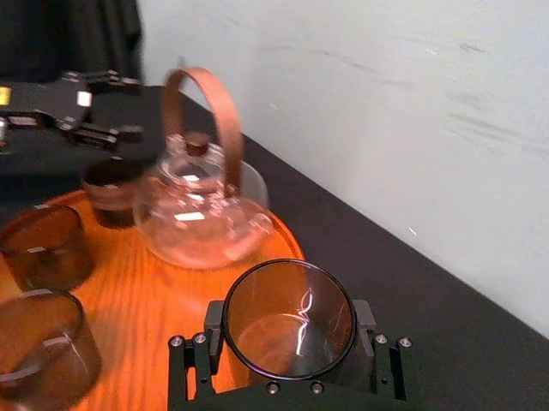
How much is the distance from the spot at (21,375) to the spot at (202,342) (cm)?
Roughly 12.9 cm

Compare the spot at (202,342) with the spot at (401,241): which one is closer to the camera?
The spot at (202,342)

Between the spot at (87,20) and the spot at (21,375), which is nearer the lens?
The spot at (21,375)

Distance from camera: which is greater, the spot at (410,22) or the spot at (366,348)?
The spot at (410,22)

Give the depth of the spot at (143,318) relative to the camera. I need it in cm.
Roughly 29.9 cm

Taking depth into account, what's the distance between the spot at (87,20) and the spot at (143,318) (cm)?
Roughly 89.4 cm

